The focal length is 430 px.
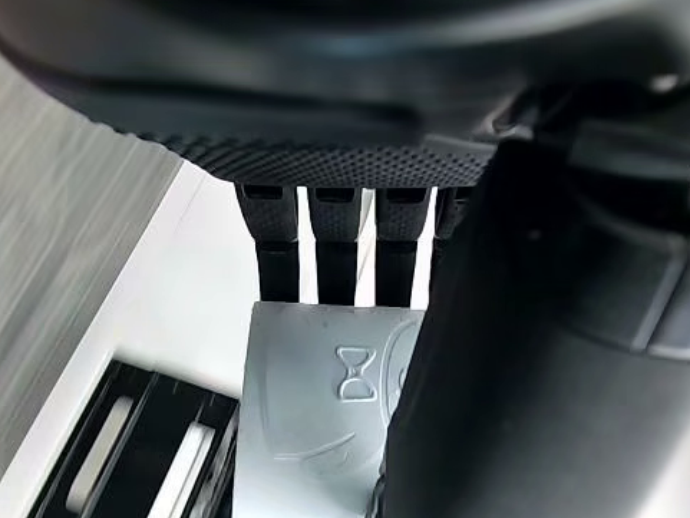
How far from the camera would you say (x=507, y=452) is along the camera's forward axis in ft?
0.146

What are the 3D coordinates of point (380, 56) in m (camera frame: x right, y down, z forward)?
(0.004, -0.020, 0.046)

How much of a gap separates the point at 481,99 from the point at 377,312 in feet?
0.286

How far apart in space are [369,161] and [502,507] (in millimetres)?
62

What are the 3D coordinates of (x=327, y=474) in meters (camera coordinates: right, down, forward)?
(-0.004, 0.056, 0.106)

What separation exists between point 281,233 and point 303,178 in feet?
0.142

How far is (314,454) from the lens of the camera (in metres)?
0.108

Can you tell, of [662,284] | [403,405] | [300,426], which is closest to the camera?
[662,284]

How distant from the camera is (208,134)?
0.064 meters

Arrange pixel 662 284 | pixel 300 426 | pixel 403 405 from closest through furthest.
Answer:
pixel 662 284, pixel 403 405, pixel 300 426

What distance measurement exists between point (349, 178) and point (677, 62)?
0.058 metres

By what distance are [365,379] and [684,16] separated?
9.8cm

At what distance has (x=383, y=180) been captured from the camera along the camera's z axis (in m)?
0.090

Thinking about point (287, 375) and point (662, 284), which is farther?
point (287, 375)

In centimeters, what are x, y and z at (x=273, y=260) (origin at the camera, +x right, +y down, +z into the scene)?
(-2.3, 0.1, 14.2)

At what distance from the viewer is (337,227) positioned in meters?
0.129

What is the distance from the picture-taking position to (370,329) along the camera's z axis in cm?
12.6

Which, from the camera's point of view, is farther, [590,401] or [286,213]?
[286,213]

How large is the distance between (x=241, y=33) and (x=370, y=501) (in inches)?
3.94

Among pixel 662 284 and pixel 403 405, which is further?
pixel 403 405

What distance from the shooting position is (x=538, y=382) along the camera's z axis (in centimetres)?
4.2

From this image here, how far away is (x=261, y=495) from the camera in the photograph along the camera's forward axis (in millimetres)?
107

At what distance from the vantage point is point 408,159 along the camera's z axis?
0.081m
